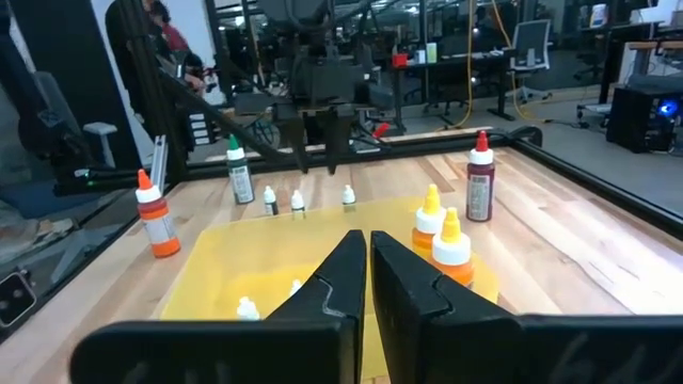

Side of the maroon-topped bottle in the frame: right.
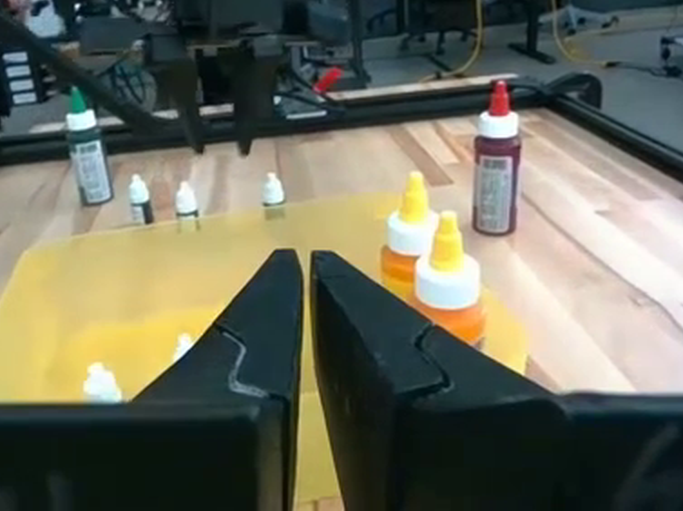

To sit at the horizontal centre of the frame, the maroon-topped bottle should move left.
